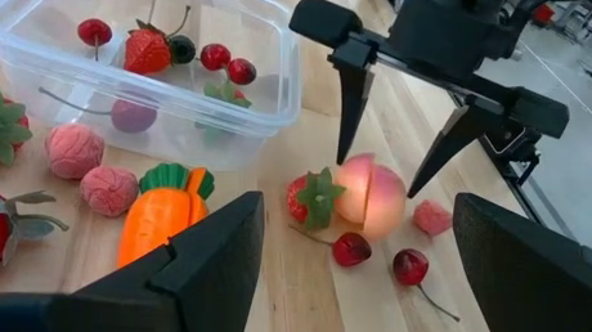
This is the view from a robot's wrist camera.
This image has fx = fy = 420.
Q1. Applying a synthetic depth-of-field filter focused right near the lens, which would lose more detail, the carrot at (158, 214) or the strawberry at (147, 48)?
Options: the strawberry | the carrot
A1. the strawberry

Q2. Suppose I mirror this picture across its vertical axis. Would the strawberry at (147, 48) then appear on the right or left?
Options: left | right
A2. right

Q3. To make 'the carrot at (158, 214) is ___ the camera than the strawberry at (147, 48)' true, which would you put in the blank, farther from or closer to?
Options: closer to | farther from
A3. closer to

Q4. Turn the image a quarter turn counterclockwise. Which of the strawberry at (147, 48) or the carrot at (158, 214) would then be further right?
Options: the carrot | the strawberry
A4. the carrot

